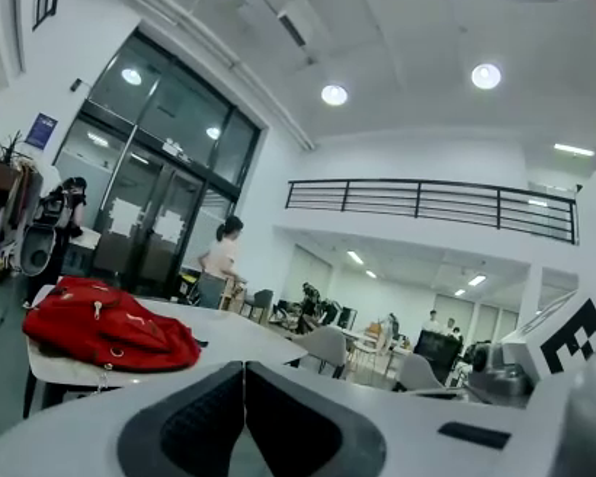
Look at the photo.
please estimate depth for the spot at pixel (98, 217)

2354 mm

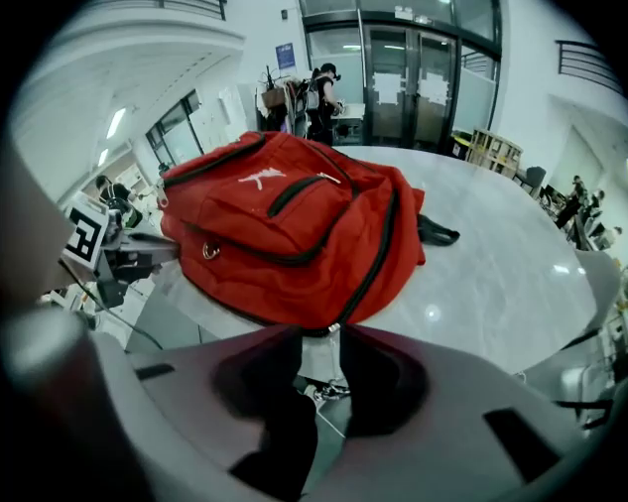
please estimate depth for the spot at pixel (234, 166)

210 mm

